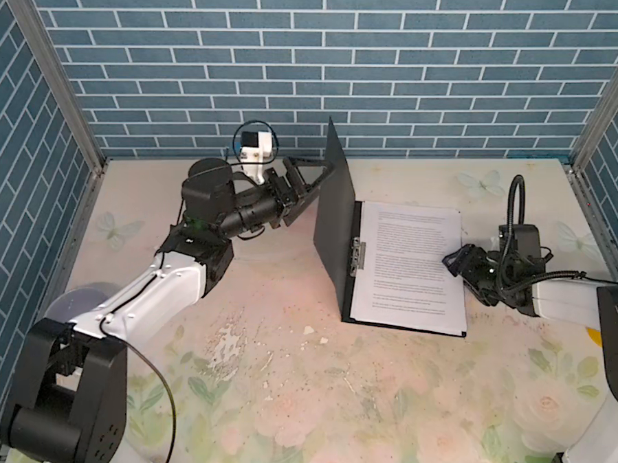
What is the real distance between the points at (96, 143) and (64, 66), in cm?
21.9
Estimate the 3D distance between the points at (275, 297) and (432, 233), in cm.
36.9
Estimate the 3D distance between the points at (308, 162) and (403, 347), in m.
0.42
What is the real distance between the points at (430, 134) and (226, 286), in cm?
72.8
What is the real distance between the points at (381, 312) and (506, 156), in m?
0.58
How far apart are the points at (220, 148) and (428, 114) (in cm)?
51.4
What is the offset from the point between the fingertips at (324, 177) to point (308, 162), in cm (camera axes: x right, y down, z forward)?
-2.5, -1.8, -6.4
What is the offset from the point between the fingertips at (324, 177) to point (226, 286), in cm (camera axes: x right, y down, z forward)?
-13.4, 15.4, -11.1
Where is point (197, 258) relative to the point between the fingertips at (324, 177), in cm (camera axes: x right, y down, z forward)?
-16.1, 11.1, -16.1
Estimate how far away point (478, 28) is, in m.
1.02
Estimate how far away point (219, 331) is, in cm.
95.1
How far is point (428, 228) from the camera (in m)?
1.11
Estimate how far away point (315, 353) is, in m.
0.93
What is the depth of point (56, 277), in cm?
108.5
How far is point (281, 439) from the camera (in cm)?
83.0
